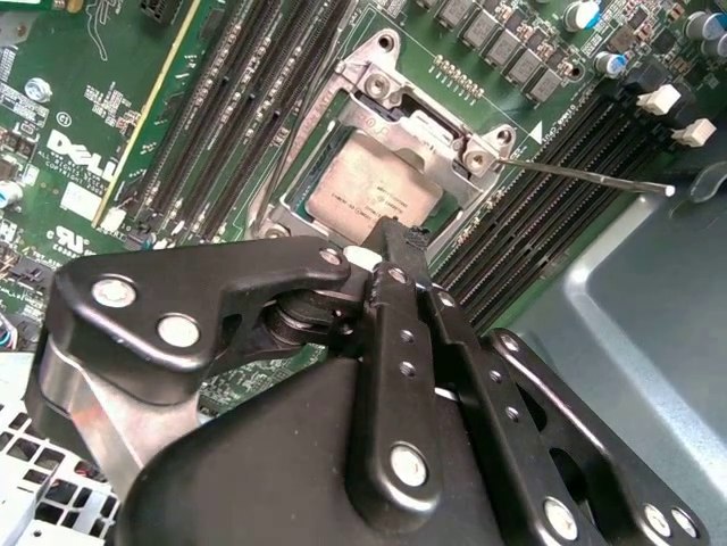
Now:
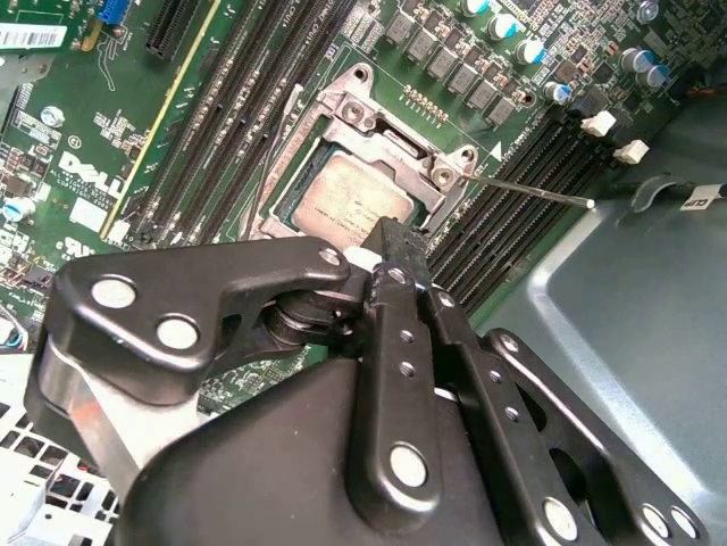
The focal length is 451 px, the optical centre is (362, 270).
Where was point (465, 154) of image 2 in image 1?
[501, 135]
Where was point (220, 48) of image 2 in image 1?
[226, 10]
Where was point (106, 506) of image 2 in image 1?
[105, 513]
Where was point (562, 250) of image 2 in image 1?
[605, 244]
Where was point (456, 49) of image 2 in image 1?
[495, 13]
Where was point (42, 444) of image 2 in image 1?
[38, 446]
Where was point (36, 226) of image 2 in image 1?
[24, 214]
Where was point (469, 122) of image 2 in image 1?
[507, 98]
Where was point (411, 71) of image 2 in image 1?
[444, 38]
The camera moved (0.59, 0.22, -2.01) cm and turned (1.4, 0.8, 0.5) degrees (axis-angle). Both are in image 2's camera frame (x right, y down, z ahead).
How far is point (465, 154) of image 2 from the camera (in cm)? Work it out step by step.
In image 1: (501, 135)
Lens distortion: small
With the camera's turn undone = (501, 135) rotated by (-1.4, -0.8, -0.5) degrees = (492, 146)
Disparity in x = 492 − 465 = 27 px
Pixels from centre = 492 − 362 = 130 px
Depth = (focal length × move right − pixels from centre × move ahead) ÷ disparity = (451 × 0.59 − 130 × (-2.01)) ÷ 27 = (266.09 − (-261.3)) ÷ 27 = 527.39 ÷ 27 = 19.5 cm
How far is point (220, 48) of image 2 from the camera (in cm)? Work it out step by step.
In image 1: (226, 10)
Lens distortion: small
With the camera's turn undone = (226, 10) rotated by (-1.4, -0.8, -0.5) degrees = (219, 25)
Disparity in y = 25 − 48 = -23 px
Pixels from centre = 25 − 270 = -245 px
Depth = (focal length × move down − pixels from centre × move ahead) ÷ disparity = (451 × 0.22 − (-245) × (-2.01)) ÷ (-23) = (99.22 − 492.45) ÷ (-23) = -393.23 ÷ (-23) = 17.1 cm
